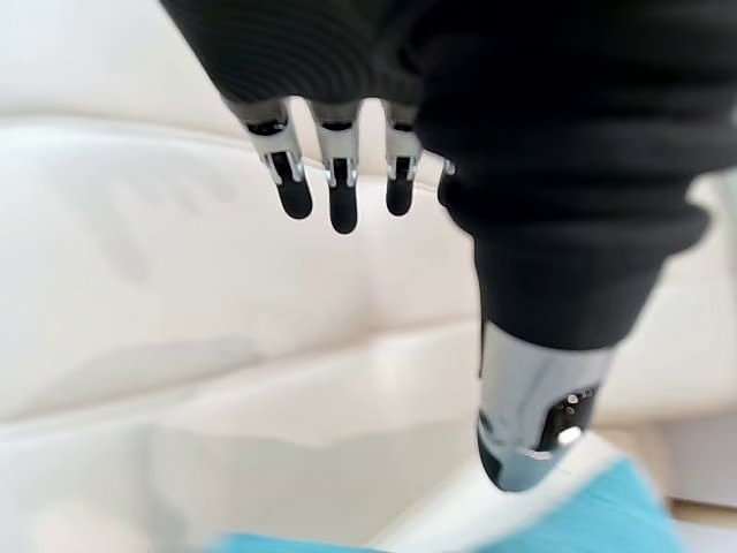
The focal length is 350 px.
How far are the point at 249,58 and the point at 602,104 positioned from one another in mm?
59

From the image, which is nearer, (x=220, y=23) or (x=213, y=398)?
(x=220, y=23)

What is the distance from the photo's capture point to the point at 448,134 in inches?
2.27

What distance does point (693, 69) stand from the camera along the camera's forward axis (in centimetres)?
4.3

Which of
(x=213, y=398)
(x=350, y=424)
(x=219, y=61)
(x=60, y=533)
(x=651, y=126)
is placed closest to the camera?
(x=651, y=126)

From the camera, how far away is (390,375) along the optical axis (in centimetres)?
37.5

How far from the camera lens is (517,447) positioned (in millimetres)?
86

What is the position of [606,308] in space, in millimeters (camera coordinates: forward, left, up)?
(61, -39, -4)

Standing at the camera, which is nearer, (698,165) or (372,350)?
(698,165)

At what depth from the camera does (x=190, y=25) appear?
6.2 cm

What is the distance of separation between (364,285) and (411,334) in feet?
0.29

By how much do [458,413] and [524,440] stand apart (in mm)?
399

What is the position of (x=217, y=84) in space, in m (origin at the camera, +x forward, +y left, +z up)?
(0.075, 0.034, 0.042)

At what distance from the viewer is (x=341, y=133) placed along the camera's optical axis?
13.4 cm

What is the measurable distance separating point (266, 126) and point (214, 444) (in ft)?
0.68

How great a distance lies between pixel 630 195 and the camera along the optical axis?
2.01 inches

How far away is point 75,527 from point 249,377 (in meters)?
0.12

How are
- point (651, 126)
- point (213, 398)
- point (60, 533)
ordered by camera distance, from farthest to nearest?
point (213, 398) > point (60, 533) > point (651, 126)

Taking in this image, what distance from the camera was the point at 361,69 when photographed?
0.06 meters

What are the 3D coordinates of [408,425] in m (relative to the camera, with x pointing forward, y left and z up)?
(0.381, -0.031, -0.150)

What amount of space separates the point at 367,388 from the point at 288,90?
0.31m

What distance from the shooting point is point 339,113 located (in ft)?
0.38

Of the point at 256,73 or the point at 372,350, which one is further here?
the point at 372,350
